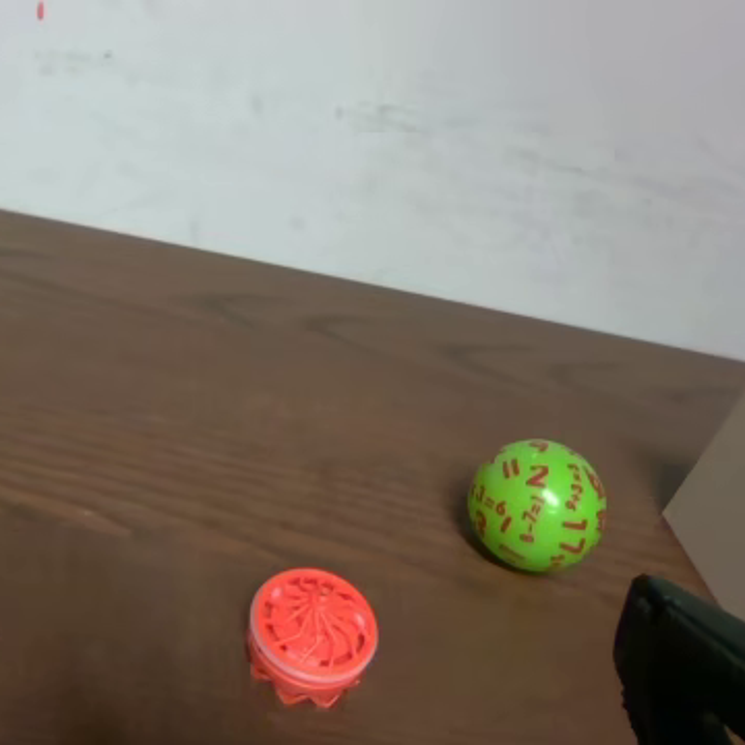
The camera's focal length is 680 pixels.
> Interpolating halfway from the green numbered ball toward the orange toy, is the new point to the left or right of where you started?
left
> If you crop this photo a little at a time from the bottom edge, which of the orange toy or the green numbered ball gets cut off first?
the orange toy
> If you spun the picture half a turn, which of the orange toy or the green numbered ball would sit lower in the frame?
the green numbered ball
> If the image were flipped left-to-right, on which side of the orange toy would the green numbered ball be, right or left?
left
